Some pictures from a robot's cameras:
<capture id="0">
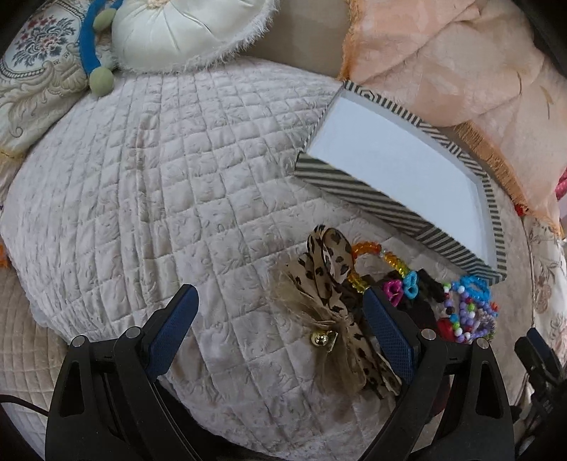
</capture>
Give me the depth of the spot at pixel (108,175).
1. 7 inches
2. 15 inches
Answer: 1.
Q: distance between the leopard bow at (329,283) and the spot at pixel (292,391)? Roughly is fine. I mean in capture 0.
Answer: 4 inches.
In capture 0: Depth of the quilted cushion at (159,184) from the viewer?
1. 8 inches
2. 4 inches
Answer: 1.
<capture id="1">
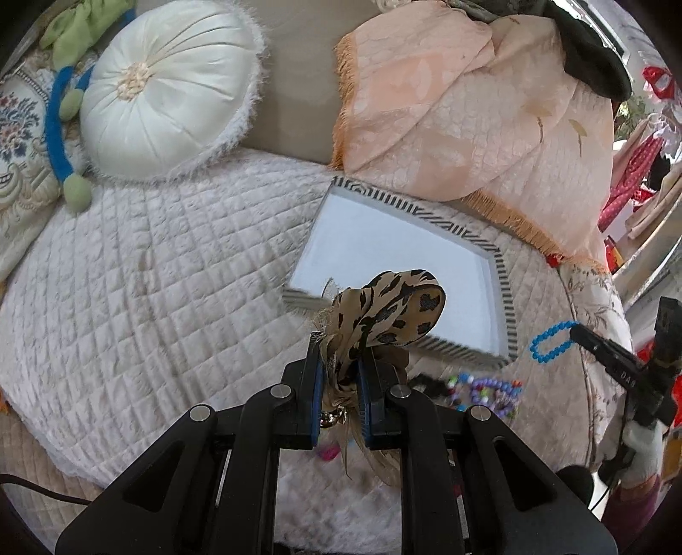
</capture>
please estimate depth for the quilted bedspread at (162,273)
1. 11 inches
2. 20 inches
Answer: 1.
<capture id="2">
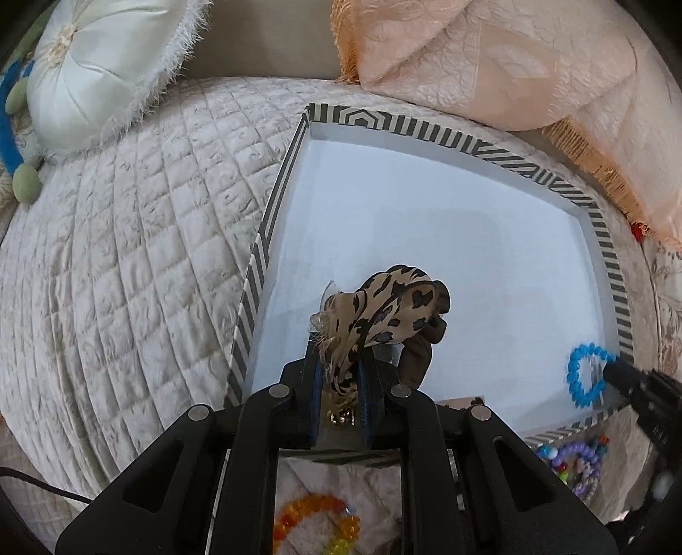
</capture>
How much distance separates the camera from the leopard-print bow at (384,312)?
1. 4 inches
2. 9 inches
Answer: 1.
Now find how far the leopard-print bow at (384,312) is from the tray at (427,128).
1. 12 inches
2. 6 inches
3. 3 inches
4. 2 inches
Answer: 2.
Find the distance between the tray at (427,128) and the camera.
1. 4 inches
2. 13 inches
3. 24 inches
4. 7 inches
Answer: 4.
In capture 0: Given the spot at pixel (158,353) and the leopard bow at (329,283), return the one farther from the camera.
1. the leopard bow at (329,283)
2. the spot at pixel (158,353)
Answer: 1.
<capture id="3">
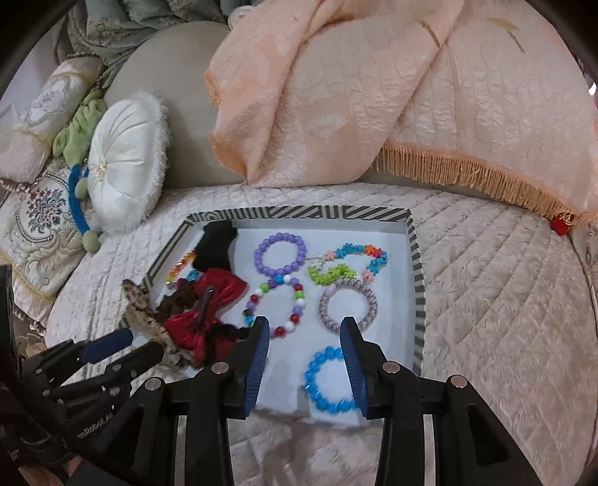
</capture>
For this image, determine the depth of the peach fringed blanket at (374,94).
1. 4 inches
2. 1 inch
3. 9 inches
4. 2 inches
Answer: 3.
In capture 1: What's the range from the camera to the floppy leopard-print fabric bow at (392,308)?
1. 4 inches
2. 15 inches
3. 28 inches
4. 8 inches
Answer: 1.
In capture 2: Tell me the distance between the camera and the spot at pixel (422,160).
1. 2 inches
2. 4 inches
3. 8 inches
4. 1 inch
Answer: 3.
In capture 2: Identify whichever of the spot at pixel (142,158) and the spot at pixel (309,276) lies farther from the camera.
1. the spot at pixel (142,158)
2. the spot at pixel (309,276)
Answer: 1.
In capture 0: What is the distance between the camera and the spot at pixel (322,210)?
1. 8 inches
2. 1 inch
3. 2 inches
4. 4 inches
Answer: 1.
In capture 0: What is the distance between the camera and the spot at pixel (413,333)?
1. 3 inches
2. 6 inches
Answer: 1.
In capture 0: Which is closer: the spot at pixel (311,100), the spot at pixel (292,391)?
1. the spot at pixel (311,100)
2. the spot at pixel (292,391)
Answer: 2.
